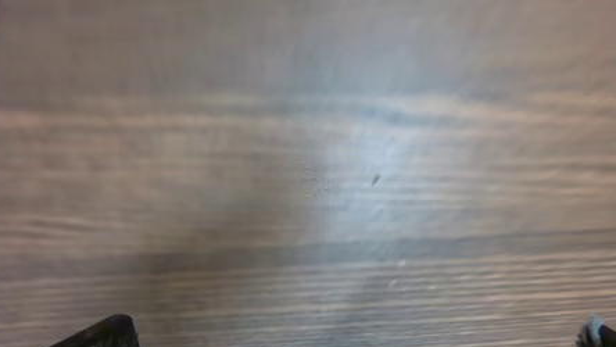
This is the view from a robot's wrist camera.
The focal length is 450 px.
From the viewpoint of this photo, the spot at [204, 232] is 0.217 meters away.
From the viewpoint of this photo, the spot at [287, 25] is 0.223 meters away.
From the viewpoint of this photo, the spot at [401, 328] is 0.217 meters away.
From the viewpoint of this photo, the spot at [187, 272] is 0.216 meters away.
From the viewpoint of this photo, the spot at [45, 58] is 0.220 meters away.
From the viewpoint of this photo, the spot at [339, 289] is 0.217 meters away.
